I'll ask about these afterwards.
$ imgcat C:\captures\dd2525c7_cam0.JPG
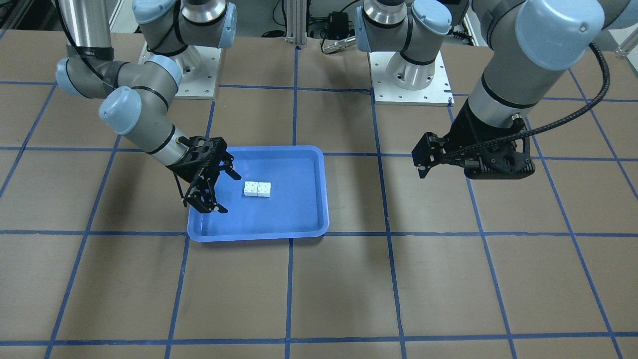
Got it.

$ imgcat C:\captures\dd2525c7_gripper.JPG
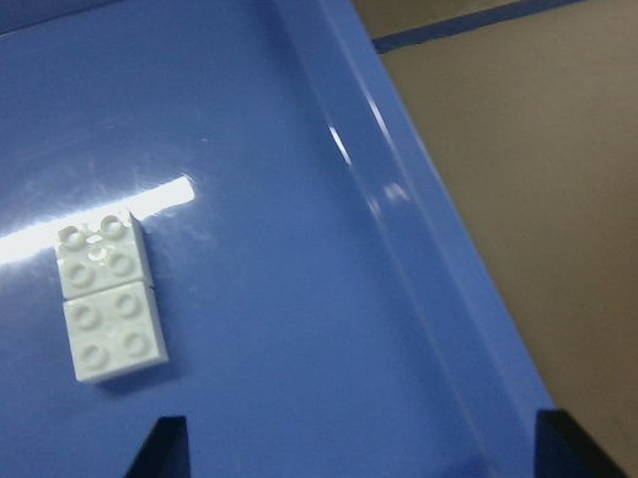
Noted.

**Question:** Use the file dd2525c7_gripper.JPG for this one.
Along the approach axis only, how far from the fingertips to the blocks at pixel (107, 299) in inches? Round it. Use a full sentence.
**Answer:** Ignoring sideways offset, the blocks at pixel (107, 299) are ahead of the fingertips along the tool axis by 3 inches.

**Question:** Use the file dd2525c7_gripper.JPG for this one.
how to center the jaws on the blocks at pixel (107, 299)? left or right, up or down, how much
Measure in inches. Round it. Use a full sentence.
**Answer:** Aligning the claw with the blocks at pixel (107, 299) in the gripper's own frame takes 4 inches left and 1 inch up.

